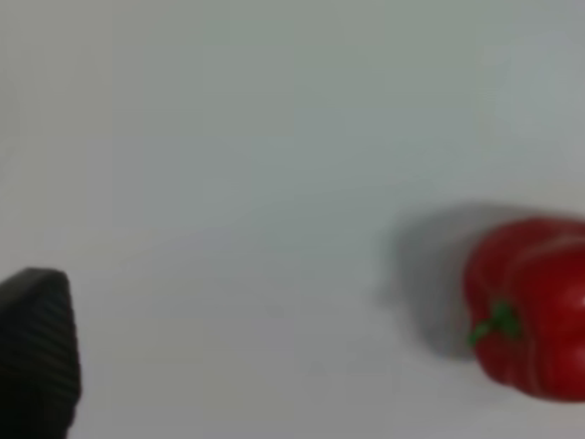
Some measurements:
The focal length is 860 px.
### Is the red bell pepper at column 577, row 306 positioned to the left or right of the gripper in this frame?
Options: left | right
right

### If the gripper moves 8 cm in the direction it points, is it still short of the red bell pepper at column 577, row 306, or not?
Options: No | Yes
Yes

